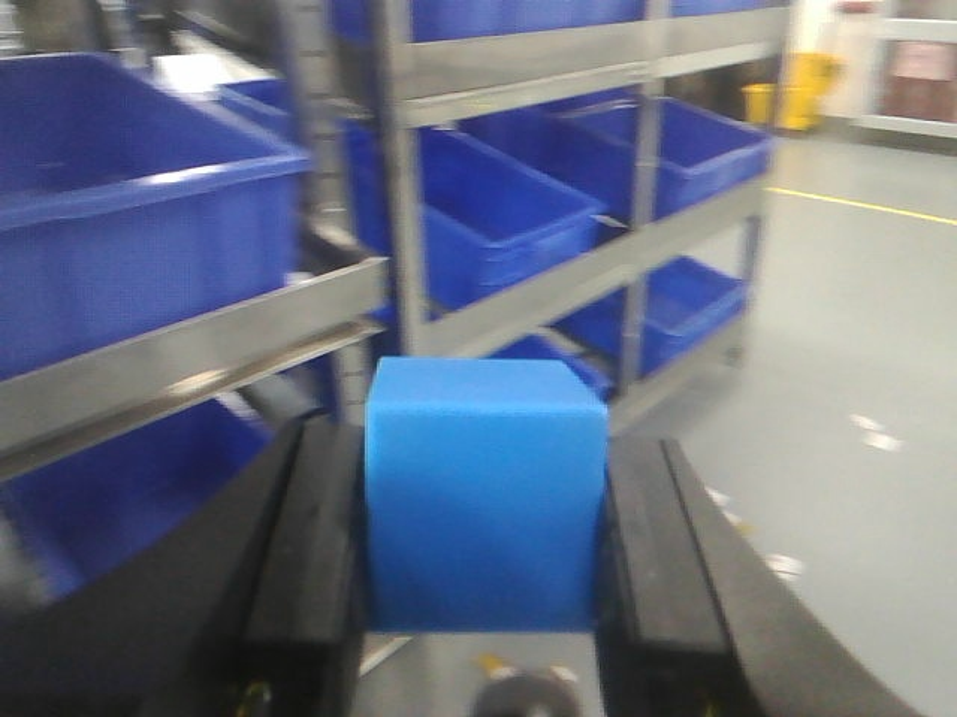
Estimate the blue block's real width, not how big it looks in the image.
A. 102 mm
B. 69 mm
C. 47 mm
D. 32 mm
D
